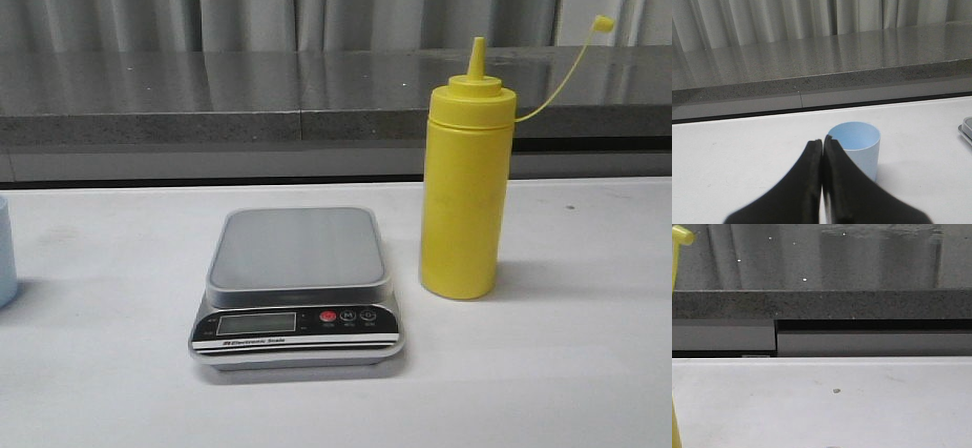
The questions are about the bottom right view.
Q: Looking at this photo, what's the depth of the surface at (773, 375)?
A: 0.553m
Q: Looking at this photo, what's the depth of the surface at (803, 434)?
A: 0.435m
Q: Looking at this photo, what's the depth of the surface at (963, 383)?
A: 0.522m
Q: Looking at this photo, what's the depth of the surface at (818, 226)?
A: 1.008m
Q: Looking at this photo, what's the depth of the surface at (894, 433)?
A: 0.433m
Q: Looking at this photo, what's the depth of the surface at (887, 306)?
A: 0.561m
